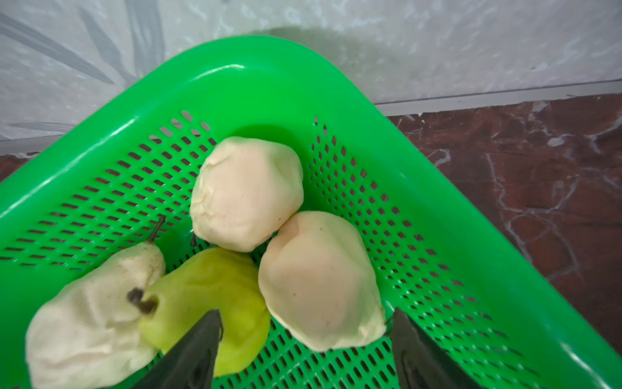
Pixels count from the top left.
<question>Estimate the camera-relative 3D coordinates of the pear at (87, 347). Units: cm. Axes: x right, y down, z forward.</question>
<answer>[-11.8, 7.7, 11.9]</answer>
